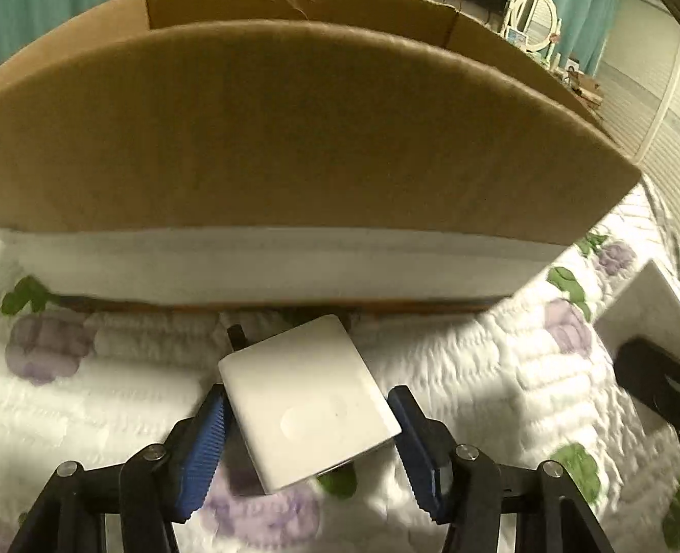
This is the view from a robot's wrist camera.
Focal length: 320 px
Range to the spot at x=533, y=258?
9.9 centimeters
If you measured straight from the spot at x=533, y=258 to the spot at x=179, y=482 with a ruler, what would you get?
13.1 centimeters
Distance of the spot at x=510, y=327 relative to the spot at x=491, y=380?
3.1 centimeters
Compared with the spot at x=491, y=380, is the spot at x=179, y=482 farther from the camera?
no
Which one's further back, the spot at x=496, y=208 or the spot at x=510, y=327?
the spot at x=510, y=327
Depth reading at the spot at x=543, y=253?
9.7 centimeters
Along the viewing direction, how far away is the spot at x=300, y=257?
8.3 centimeters
